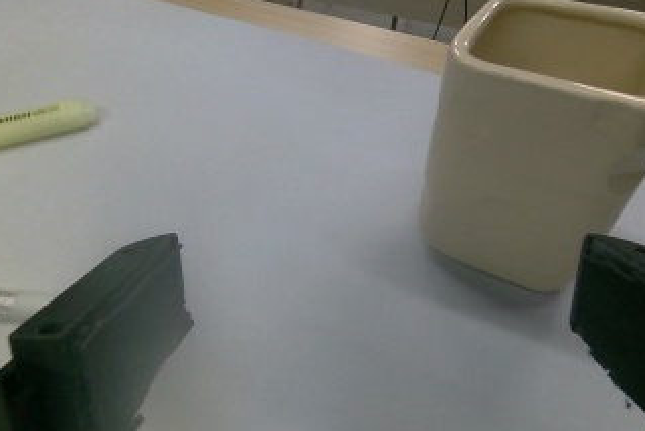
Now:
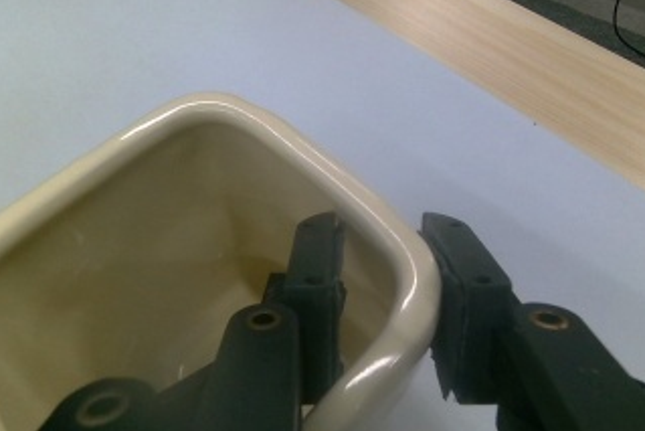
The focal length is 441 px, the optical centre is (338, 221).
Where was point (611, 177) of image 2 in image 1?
[351, 52]
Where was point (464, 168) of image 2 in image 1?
[270, 58]
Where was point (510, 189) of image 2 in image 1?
[297, 62]
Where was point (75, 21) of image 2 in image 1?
[7, 31]
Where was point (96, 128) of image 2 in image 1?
[32, 71]
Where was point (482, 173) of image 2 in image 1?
[281, 59]
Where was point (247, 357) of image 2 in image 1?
on the gripper
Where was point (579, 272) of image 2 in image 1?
[335, 83]
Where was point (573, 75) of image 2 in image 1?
[338, 33]
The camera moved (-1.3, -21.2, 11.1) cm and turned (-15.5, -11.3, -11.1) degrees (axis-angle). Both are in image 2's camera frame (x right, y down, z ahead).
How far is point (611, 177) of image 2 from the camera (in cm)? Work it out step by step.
Match in image 1: (351, 52)
Lens distortion: small
Corrected for the turn = (351, 52) rotated by (15.5, 11.3, 11.1) degrees = (502, -98)
Parallax in y = -98 - 177 = -275 px
Pixels from centre = -98 - 221 = -319 px
Depth = (focal length * move down - pixels from centre * move ahead) / parallax = (441 * (-21.2) - (-319) * 11.1) / (-275) = (-9349.2 - (-3540.9)) / (-275) = -5808.3 / (-275) = 21.1 cm
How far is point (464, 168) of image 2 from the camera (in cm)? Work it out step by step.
Match in image 1: (270, 58)
Lens distortion: small
Corrected for the turn = (270, 58) rotated by (15.5, 11.3, 11.1) degrees = (404, -99)
Parallax in y = -99 - 168 = -267 px
Pixels from centre = -99 - 221 = -320 px
Depth = (focal length * move down - pixels from centre * move ahead) / parallax = (441 * (-21.2) - (-320) * 11.1) / (-267) = (-9349.2 - (-3552)) / (-267) = -5797.2 / (-267) = 21.7 cm
